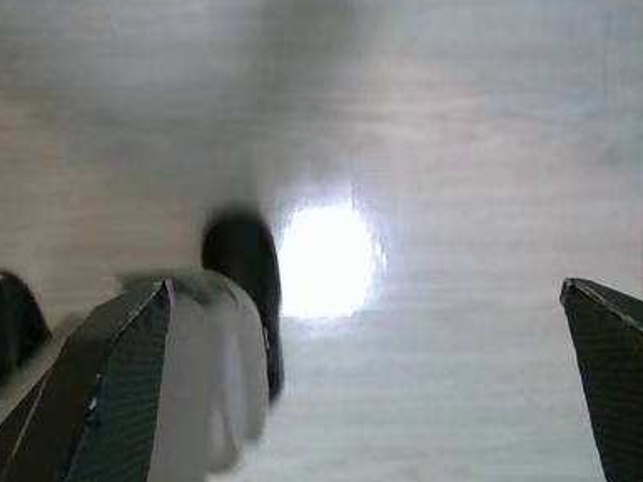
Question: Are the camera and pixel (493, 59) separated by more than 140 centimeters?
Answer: no

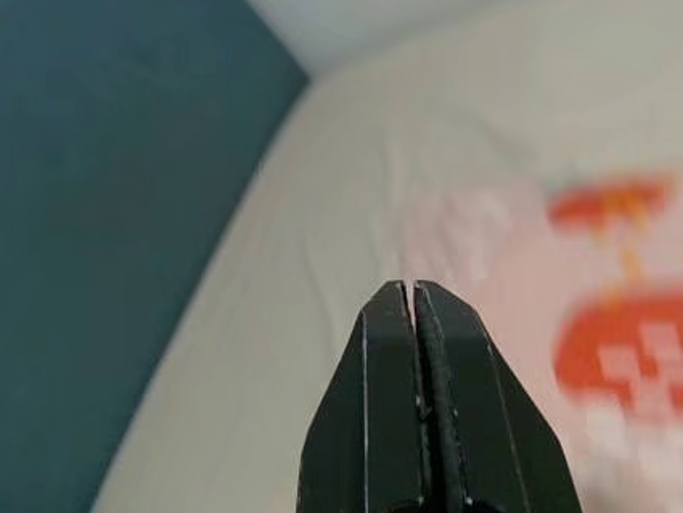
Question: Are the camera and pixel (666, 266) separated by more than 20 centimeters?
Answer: yes

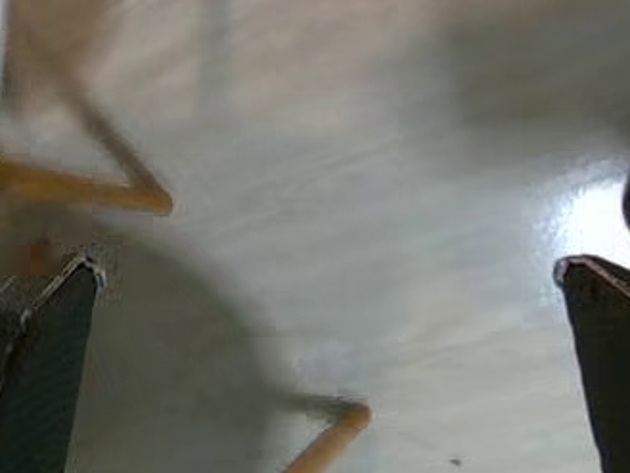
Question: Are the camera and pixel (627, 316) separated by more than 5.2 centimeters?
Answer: yes

